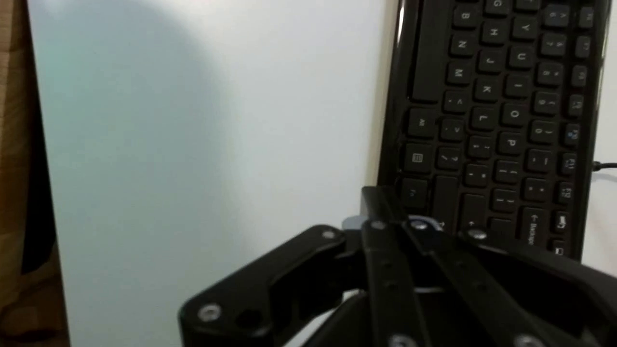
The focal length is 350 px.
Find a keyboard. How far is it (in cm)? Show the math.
Position in the image: (487, 120)
Opposite edges: (387, 105), (595, 130)
Size in pixels = √((595 - 387)² + (130 - 105)²) = 209 px
Actual size ≈ 13.5 cm
Depth = focal length × actual size / size in pixels = 350 × 13.5 / 209 = 22.6 cm
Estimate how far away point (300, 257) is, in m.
0.107
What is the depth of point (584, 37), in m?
0.229
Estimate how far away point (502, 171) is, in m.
0.232
